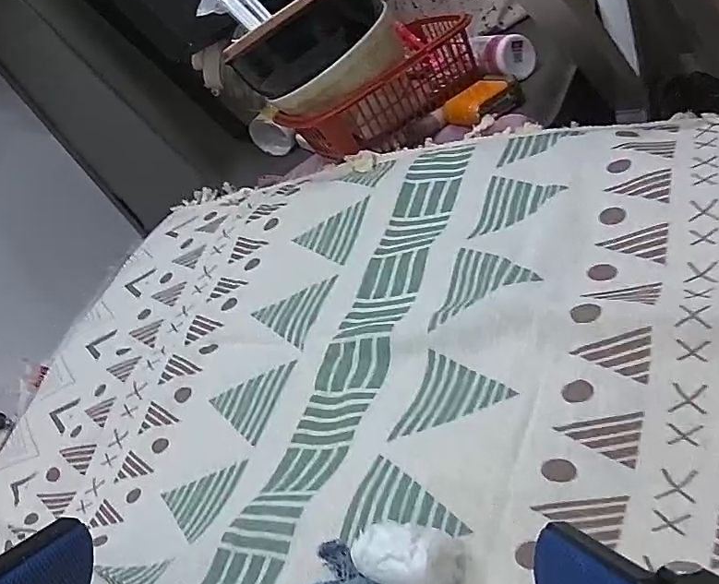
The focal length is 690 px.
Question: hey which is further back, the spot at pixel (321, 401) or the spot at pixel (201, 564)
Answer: the spot at pixel (321, 401)

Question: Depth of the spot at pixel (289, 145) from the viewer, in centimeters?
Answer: 85.4 cm

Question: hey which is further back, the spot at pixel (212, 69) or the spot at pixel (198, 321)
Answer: the spot at pixel (212, 69)

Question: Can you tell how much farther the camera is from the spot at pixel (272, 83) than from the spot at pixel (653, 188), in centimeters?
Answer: 22.1 cm

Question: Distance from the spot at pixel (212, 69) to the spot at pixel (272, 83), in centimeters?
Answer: 21.1 cm

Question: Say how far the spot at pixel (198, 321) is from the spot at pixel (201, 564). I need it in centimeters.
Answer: 25.3 cm

